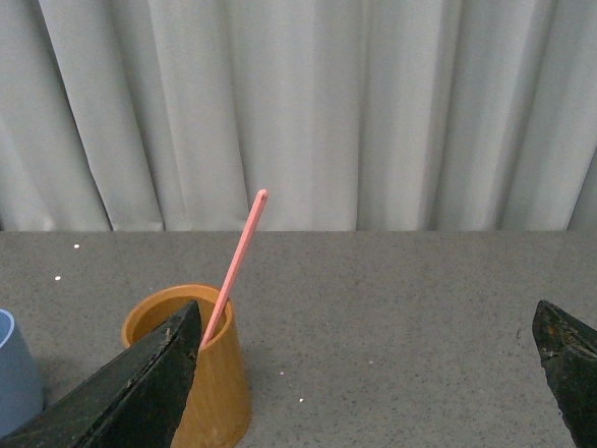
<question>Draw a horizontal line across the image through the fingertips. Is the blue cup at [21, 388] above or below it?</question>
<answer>below</answer>
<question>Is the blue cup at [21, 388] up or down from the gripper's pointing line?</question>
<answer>down</answer>
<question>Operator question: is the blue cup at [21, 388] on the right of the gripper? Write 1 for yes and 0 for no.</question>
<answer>0</answer>
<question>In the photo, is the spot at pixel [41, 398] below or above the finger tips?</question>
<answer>below</answer>
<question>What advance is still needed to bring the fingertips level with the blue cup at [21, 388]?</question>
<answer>15.6 centimetres</answer>
